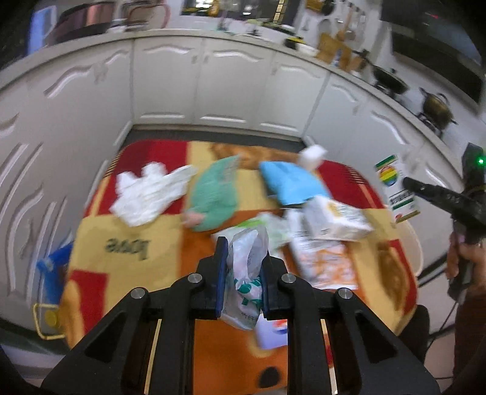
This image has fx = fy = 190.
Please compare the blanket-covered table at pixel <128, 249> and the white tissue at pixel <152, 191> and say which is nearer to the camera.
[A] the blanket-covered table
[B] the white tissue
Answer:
A
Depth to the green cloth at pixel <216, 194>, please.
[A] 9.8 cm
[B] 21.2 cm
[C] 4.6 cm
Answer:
B
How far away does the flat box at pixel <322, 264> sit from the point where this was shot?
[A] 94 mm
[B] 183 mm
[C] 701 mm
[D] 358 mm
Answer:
B
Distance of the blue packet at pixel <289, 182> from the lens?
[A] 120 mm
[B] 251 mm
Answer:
B
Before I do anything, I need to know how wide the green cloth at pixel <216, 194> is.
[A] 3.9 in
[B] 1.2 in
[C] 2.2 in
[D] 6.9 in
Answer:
C
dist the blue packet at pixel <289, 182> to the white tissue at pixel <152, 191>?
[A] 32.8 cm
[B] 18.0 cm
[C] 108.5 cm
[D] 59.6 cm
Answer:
B
